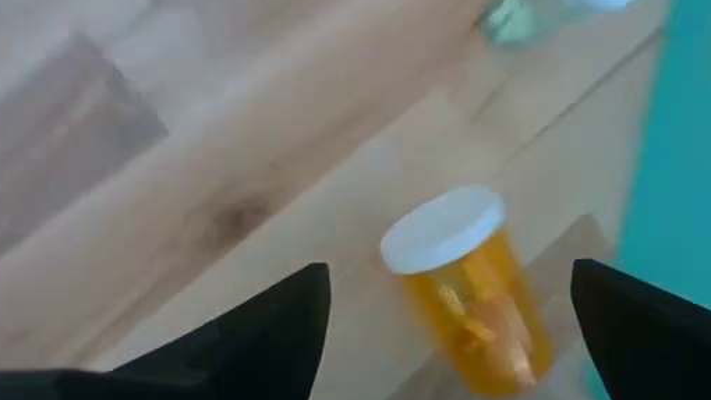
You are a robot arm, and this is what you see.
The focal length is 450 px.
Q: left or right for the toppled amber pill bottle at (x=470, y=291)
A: Right
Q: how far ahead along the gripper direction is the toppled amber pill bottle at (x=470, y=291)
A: Approx. 3.5 cm
